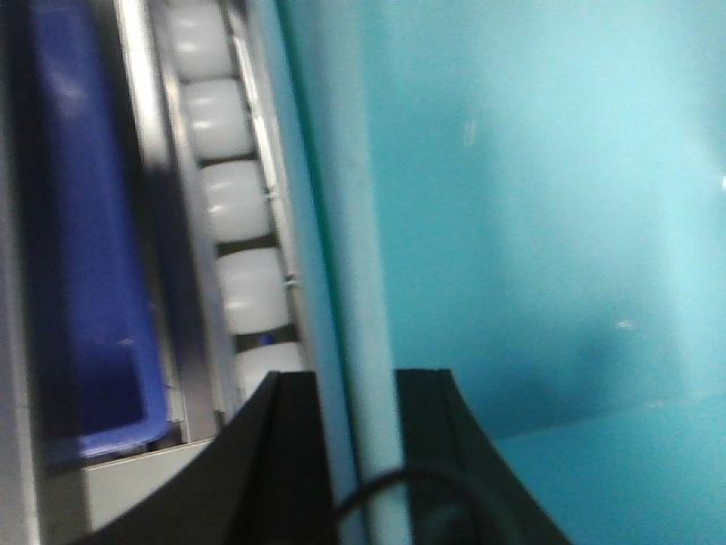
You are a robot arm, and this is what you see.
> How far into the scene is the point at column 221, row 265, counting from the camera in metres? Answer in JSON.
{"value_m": 0.236}
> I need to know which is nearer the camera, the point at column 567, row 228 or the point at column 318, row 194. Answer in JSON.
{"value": "point at column 318, row 194"}
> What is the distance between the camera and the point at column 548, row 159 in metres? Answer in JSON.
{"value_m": 0.210}
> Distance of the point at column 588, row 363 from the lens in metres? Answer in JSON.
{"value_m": 0.214}
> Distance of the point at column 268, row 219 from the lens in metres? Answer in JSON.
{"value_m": 0.242}
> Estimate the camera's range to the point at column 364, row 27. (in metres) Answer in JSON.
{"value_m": 0.226}
